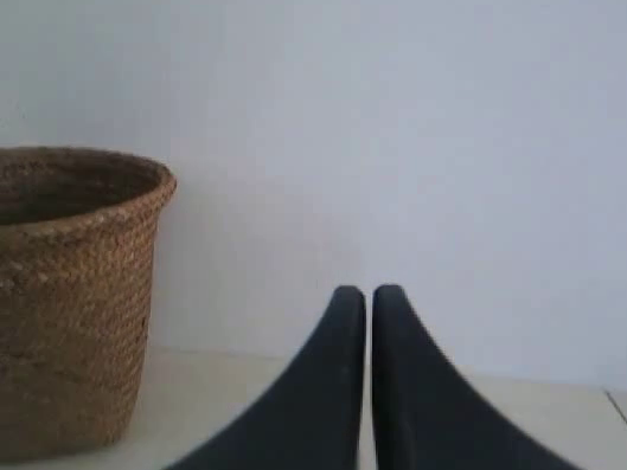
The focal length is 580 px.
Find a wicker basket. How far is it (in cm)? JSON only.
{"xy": [62, 366], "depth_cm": 49.7}
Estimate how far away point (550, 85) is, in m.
0.630
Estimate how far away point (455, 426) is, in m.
0.069
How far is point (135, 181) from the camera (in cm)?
61.9
